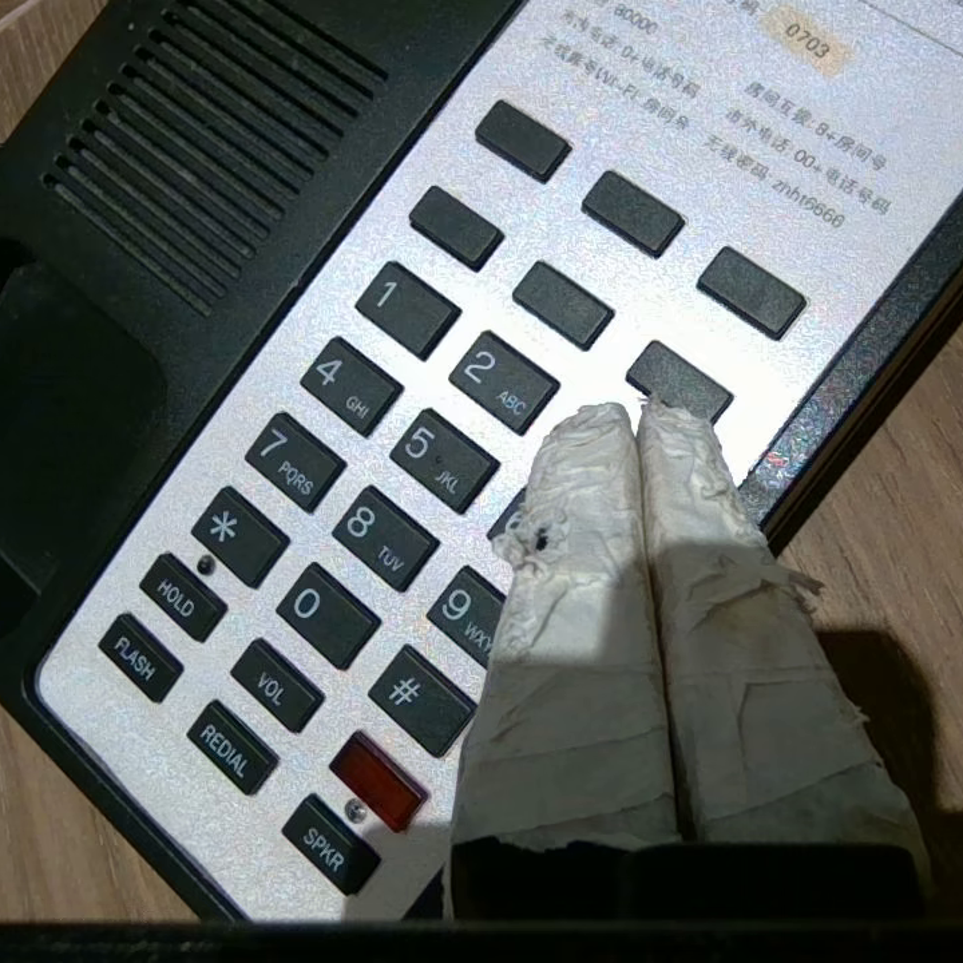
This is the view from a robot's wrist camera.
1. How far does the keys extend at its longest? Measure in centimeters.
1.5cm
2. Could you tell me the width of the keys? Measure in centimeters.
1.0cm
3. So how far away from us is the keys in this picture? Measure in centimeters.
13.6cm
